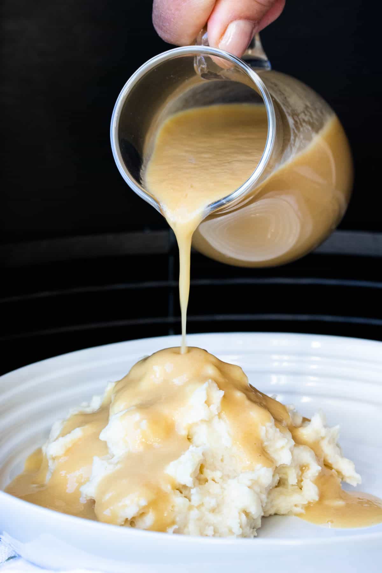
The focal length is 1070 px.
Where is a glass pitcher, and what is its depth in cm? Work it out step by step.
Position in the image: (280, 172)
Edges: (143, 65), (334, 229)
Span in the image = sqrt((334 - 143)**2 + (229 - 65)**2) = 252 px
True span ~ 9.6 cm
Distance = focal length * true span / span in the image = 1070 * 9.6 / 252 = 40.8 cm
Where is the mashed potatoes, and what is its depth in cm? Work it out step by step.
Position in the image: (184, 451)
Edges: (10, 486), (339, 449)
Span in the image = sqrt((339 - 10)**2 + (486 - 449)**2) = 331 px
True span ~ 11.3 cm
Distance = focal length * true span / span in the image = 1070 * 11.3 / 331 = 36.5 cm
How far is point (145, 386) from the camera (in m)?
0.379
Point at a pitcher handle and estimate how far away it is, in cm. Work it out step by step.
Position in the image: (248, 55)
Edges: (195, 40), (268, 60)
Span in the image = sqrt((268 - 195)**2 + (60 - 40)**2) = 76 px
True span ~ 3.0 cm
Distance = focal length * true span / span in the image = 1070 * 3.0 / 76 = 42.2 cm
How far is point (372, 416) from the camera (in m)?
0.440
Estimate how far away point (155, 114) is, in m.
0.407
